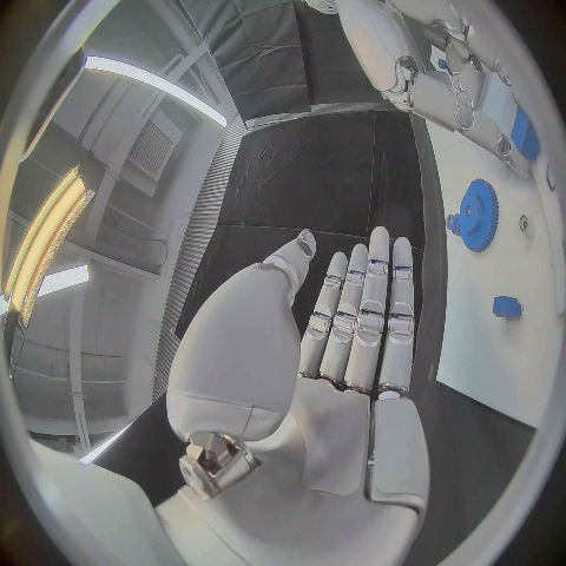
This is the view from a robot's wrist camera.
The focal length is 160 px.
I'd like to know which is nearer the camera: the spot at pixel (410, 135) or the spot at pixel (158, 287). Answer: spot at pixel (410, 135)
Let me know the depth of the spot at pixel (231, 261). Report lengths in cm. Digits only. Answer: 94.0
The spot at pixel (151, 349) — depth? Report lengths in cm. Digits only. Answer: 122.6
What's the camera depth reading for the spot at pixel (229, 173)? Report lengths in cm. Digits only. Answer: 115.3
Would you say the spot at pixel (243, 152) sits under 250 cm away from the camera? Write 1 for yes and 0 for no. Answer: 1
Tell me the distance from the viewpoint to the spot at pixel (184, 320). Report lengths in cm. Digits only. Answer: 100.2
